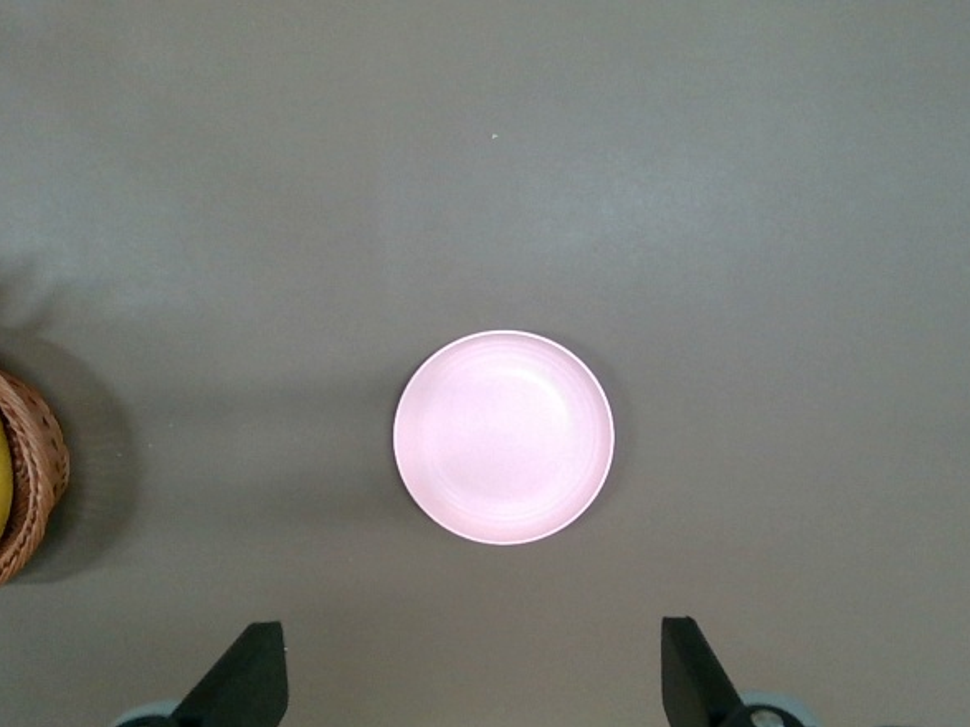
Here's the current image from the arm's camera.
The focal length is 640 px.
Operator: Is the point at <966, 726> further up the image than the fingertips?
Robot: No
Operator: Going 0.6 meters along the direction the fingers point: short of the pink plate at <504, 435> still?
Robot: No
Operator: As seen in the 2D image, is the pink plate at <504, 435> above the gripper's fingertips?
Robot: Yes
